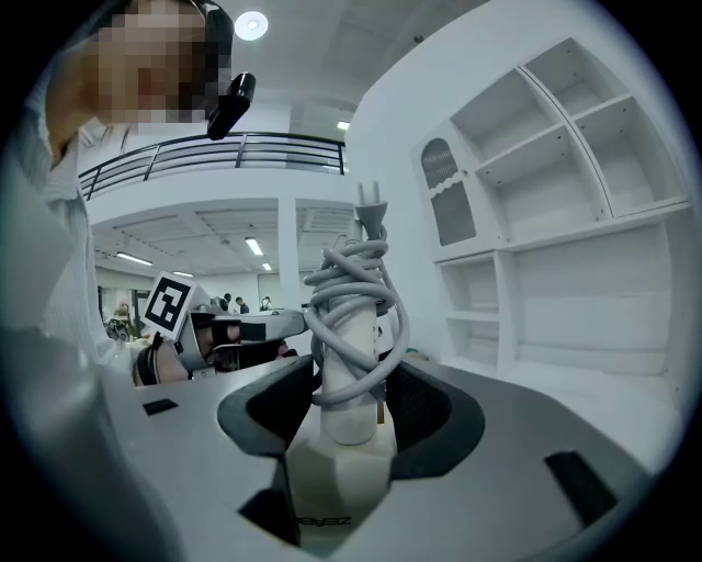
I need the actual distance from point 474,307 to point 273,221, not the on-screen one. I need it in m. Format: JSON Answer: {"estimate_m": 2.87}
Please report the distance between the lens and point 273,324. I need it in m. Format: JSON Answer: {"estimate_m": 0.17}
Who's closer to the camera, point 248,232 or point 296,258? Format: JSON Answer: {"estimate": "point 296,258"}
